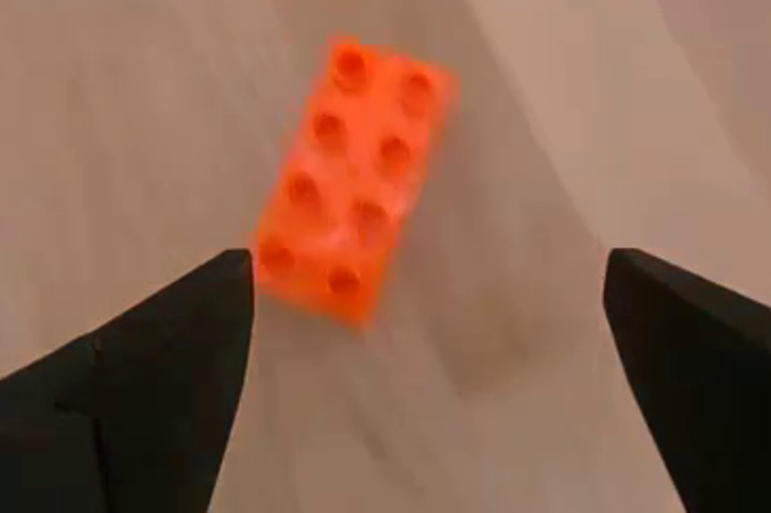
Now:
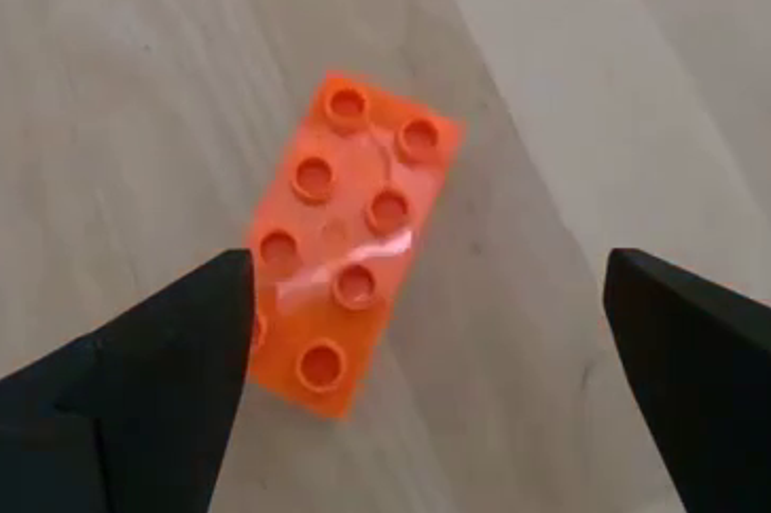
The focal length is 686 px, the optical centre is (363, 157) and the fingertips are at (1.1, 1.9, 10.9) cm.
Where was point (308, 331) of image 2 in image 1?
[331, 258]
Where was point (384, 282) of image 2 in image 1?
[393, 216]
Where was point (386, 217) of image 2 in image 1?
[392, 161]
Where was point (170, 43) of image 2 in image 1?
out of view
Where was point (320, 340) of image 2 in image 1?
[342, 264]
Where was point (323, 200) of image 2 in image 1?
[337, 150]
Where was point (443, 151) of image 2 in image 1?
[438, 100]
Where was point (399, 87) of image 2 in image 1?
[396, 47]
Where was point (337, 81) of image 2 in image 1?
[343, 47]
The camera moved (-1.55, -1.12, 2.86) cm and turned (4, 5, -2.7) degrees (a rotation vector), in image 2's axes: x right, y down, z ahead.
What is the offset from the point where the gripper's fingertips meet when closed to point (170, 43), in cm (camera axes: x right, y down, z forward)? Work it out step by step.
Match in image 1: out of view, so can't triangulate
Depth by eye ≈ 16.4 cm
Right of the camera = (x - centre x) · depth / focal length = (170 - 363) · 16.4 / 686 = -4.6 cm
Down from the camera = (y - centre y) · depth / focal length = (43 - 157) · 16.4 / 686 = -2.7 cm
From the fingertips = (right, down, depth) - fingertips = (-4.6, -2.7, 16.4) - (1.1, 1.9, 10.9) = (-5.7, -4.6, 5.5) cm
Would the fingertips close on that exact spot? no
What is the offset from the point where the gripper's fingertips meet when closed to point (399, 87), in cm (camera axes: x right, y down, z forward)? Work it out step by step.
Match in image 1: (396, 47)
Lens distortion: small
With the camera's turn undone = (396, 47) rotated by (-4, -5, 2.7) degrees = (340, 96)
Disparity in x = 340 - 399 = -59 px
Pixels from centre = 340 - 363 = -23 px
Depth = (focal length · move right - pixels from centre · move ahead) / disparity = (686 · (-1.55) - (-23) · 2.86) / (-59) = (-1063.3 - (-65.78)) / (-59) = -997.52 / (-59) = 16.9 cm
Right of the camera = (x - centre x) · depth / focal length = (399 - 363) · 16.9 / 686 = 0.9 cm
Down from the camera = (y - centre y) · depth / focal length = (87 - 157) · 16.9 / 686 = -1.7 cm
From the fingertips = (right, down, depth) - fingertips = (0.9, -1.7, 16.9) - (1.1, 1.9, 10.9) = (-0.2, -3.6, 6.0) cm
Would the fingertips close on that exact spot? no
